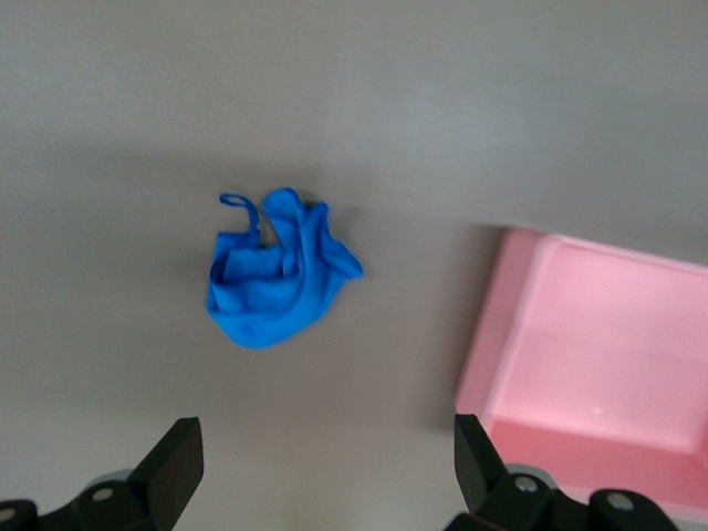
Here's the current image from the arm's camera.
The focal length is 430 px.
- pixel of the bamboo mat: No bamboo mat in view.
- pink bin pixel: (597,354)
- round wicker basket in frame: NO.
